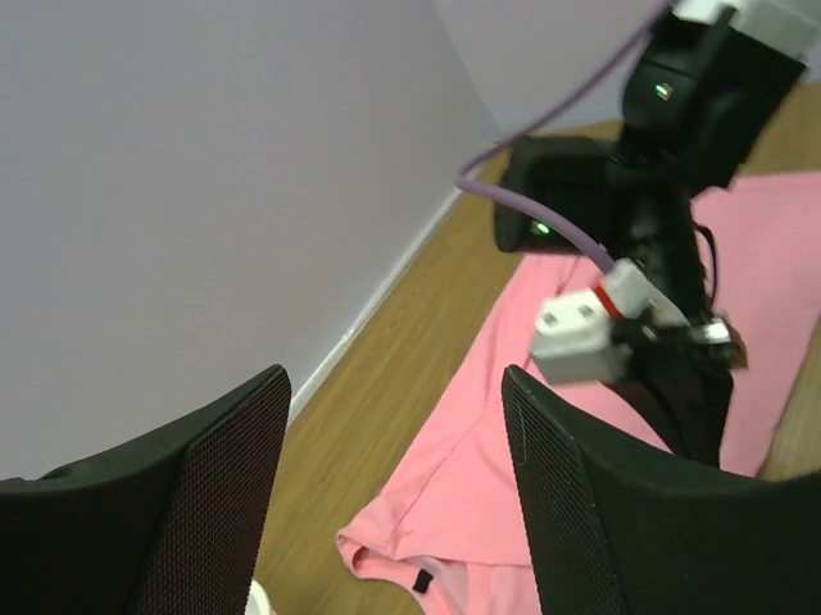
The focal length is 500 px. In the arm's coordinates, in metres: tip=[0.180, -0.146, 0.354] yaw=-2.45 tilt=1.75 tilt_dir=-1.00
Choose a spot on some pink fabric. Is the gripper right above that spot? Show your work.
Pink fabric: at (445, 515)
Where the gripper would land: below the picture
Error right in the picture ≈ -0.166 m
Error up in the picture ≈ 0.161 m
Picture right, in the arm's axes = (cos(yaw), sin(yaw)) = (cos(-2.45), sin(-2.45)) = (-0.770, -0.638)
Picture up, in the arm's axes = (-sin(yaw), cos(yaw)) = (0.638, -0.770)
Move = error right × picture right + error up × picture up = -0.166 × (-0.770, -0.638) + 0.161 × (0.638, -0.770) = (0.231, -0.018) m
Goal = tip + move = (0.180, -0.146) + (0.231, -0.018) = (0.411, -0.164) m
Length of the move = √(0.231² + (-0.018)²) = 0.232 m
Lined up (within 0.02 m)? 0.232 ≥ 0.02, so no
